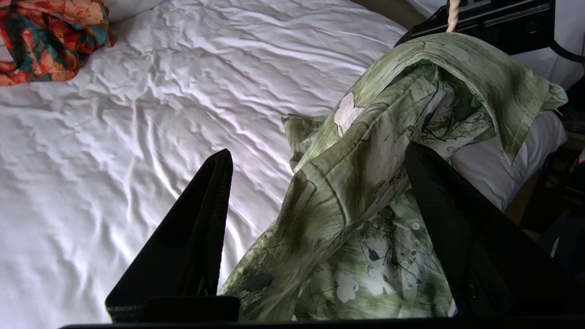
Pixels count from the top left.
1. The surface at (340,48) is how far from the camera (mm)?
747
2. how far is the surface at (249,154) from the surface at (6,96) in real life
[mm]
634
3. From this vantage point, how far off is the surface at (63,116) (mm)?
678
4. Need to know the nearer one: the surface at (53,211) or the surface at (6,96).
surface at (53,211)
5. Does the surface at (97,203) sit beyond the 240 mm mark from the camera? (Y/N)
Y
